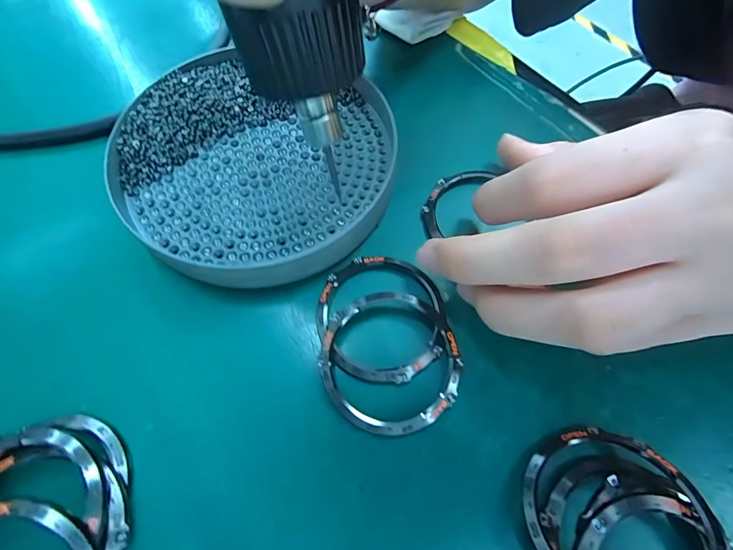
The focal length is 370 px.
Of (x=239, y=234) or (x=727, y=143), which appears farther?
(x=239, y=234)

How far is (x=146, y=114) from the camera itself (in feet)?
0.51

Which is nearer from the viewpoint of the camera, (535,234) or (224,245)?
(535,234)

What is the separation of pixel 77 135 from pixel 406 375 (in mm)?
182

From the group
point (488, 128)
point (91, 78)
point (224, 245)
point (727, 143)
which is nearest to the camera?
point (727, 143)

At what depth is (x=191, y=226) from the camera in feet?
0.47

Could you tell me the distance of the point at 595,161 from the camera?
0.328ft

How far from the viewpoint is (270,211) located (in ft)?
0.48

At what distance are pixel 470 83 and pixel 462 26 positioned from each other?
3.7cm

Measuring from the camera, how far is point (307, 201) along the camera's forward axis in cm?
15.0

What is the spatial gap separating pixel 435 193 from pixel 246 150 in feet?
0.28

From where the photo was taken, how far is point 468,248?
11.2 centimetres

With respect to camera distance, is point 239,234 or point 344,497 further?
point 344,497

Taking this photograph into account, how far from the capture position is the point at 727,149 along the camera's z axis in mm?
94

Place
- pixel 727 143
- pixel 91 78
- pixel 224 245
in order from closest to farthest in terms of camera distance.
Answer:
pixel 727 143, pixel 224 245, pixel 91 78

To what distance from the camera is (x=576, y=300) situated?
3.78 inches

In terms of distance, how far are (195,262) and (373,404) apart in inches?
3.28

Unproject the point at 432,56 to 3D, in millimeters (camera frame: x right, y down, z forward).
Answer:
(37, -120, 203)

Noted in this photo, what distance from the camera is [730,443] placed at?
161mm

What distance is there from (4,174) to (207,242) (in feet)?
0.40

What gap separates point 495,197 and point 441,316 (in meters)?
0.04

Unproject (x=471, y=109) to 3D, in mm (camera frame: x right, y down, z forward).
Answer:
(55, -87, 194)

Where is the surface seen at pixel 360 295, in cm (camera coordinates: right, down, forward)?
(-0.2, 0.8, 14.0)
